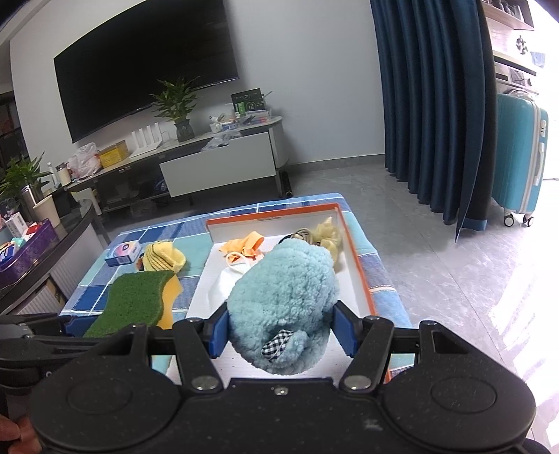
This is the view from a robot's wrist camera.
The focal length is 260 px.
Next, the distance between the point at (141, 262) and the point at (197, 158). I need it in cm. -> 95.2 centimetres
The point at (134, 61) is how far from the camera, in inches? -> 46.7 inches
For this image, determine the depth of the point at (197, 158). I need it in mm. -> 1239 millimetres
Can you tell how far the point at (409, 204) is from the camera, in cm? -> 123.4 centimetres
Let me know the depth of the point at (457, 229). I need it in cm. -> 88.1 centimetres
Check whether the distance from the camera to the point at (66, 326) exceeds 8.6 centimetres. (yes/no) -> Yes
